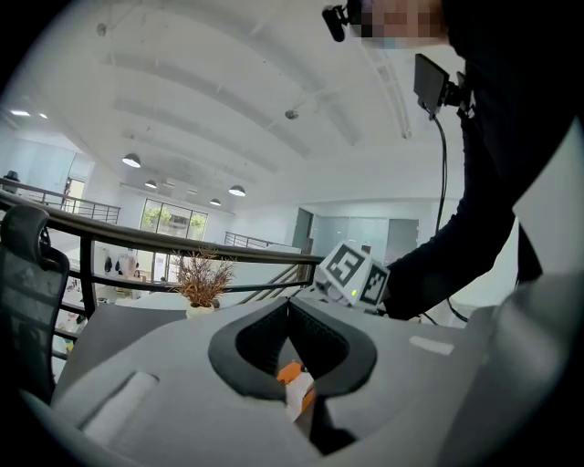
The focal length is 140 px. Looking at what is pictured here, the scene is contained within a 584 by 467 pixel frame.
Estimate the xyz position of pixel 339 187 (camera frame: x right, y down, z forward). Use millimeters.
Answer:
(1087, -987, 2867)

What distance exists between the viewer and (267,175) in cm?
488.5

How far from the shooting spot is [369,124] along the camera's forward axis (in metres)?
2.008

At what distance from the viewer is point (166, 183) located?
430.3 cm

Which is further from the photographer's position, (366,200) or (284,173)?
(284,173)

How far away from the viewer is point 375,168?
7.656 feet

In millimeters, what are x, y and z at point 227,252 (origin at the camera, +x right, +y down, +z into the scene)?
(-291, 94, 603)

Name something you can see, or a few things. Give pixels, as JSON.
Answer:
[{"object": "pack", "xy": [292, 382]}]

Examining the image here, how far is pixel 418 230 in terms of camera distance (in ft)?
9.585

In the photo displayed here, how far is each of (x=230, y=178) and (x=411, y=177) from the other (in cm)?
562.9

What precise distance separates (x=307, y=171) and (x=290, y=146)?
0.834 meters

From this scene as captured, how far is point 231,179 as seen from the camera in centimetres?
509.5

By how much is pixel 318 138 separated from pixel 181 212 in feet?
21.686

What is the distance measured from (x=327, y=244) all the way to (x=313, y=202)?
2013 millimetres

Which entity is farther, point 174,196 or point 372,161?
point 174,196

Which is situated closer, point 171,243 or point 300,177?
point 171,243

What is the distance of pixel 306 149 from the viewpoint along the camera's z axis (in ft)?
11.053

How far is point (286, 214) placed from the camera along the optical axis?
4.417 metres
